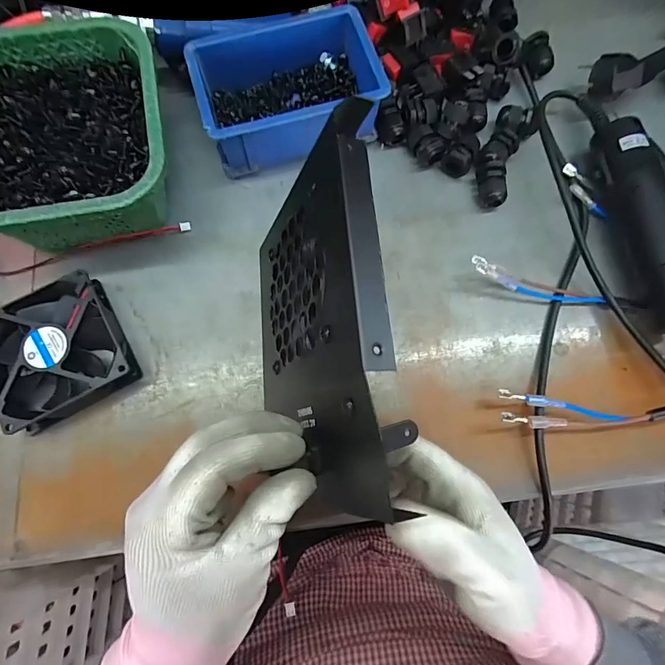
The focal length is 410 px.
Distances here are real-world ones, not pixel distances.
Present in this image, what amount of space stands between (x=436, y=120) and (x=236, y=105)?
0.575 ft

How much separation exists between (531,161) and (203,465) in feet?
1.206

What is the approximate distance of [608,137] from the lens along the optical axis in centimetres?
34.7

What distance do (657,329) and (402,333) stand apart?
0.622 feet

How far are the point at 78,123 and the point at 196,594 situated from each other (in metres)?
0.349

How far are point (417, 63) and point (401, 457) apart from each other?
34.4 cm

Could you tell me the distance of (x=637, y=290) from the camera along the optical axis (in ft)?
1.069

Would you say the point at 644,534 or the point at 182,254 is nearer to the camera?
the point at 182,254

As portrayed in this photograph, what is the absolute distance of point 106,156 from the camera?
313 mm

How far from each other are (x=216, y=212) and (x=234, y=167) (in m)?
0.042

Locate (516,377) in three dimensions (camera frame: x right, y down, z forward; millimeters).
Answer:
(141, 35, 320)

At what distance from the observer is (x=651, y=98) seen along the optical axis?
1.362 ft

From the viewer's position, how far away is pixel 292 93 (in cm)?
37.9

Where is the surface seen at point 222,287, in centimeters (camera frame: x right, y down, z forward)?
(-9.1, -3.7, 33.6)

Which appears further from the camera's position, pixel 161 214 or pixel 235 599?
pixel 161 214

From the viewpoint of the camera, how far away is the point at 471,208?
36.4 cm

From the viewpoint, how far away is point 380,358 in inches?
6.74

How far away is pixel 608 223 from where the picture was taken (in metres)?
0.346

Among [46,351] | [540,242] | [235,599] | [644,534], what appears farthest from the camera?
[644,534]

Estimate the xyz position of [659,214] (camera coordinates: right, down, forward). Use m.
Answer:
(0.250, -0.090, 0.323)

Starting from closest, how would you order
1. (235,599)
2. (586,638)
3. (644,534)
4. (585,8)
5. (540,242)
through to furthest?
(235,599)
(586,638)
(540,242)
(585,8)
(644,534)

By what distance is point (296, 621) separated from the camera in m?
0.318

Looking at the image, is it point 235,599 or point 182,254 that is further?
point 182,254
